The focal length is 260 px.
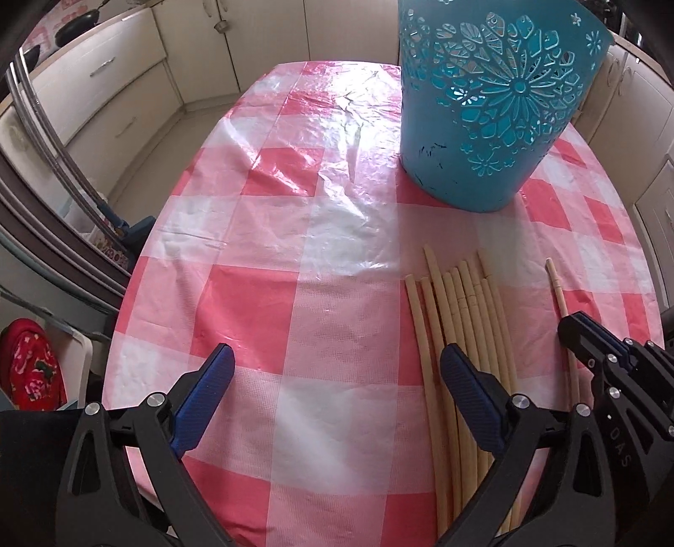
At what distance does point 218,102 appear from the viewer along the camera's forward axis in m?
1.039

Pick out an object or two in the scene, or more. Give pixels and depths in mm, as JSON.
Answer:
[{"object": "red-and-white checked tablecloth", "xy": [320, 236], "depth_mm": 153}]

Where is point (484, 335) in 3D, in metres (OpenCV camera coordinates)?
(0.080, 0.034, 0.120)

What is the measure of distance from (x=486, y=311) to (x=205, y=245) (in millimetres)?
175

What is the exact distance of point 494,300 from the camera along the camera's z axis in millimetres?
129

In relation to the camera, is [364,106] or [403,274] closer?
[403,274]

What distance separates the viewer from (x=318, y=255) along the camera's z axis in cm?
14.7

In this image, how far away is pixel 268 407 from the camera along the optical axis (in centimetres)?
10.9

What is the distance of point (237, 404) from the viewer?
109 millimetres

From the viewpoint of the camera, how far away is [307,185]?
173 mm

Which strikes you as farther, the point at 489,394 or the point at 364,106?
the point at 364,106

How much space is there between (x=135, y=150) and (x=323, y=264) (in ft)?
4.141

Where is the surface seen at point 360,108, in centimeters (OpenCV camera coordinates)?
(2.5, -16.4, 22.0)

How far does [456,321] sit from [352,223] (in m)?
0.084

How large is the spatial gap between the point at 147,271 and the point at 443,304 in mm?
187

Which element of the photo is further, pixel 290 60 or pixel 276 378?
pixel 290 60

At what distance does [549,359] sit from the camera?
109 mm

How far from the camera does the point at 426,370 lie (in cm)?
11.5
